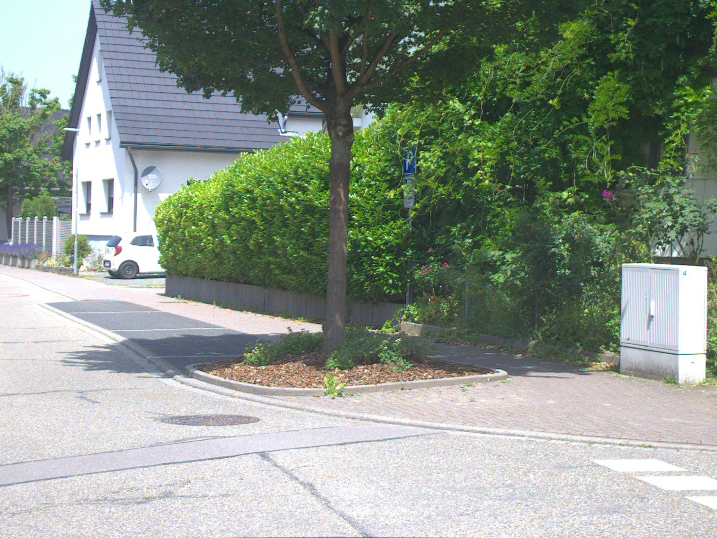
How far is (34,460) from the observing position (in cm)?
1031

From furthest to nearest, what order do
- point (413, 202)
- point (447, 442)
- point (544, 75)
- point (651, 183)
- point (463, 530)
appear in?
1. point (413, 202)
2. point (544, 75)
3. point (651, 183)
4. point (447, 442)
5. point (463, 530)

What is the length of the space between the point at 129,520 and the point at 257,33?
347 inches

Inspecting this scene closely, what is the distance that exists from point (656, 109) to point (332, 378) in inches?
319

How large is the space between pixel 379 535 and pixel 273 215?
66.2 feet

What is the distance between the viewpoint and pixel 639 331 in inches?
633

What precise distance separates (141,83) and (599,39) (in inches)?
1349

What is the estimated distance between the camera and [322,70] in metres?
15.9

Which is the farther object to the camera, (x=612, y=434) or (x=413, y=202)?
(x=413, y=202)

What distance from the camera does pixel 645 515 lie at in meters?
8.66

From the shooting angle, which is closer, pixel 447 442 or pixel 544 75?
pixel 447 442

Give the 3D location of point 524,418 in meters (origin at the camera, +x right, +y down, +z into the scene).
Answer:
(1.38, 1.23, 12.81)

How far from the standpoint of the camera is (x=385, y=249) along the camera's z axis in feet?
76.8

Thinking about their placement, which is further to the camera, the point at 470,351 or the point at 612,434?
the point at 470,351

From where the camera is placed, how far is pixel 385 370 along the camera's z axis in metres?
15.1

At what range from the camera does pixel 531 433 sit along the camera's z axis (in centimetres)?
1186

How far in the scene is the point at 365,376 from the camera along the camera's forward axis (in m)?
14.8

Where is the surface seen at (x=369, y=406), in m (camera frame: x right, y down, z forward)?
(0.09, 1.19, 13.35)

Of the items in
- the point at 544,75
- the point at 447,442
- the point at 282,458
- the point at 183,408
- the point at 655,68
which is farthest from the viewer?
the point at 544,75

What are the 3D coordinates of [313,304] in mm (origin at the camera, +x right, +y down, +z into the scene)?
(-821, 653, 28163)

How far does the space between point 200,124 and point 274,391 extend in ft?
128

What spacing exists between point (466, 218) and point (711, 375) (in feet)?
25.1

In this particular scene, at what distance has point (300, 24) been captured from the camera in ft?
52.9
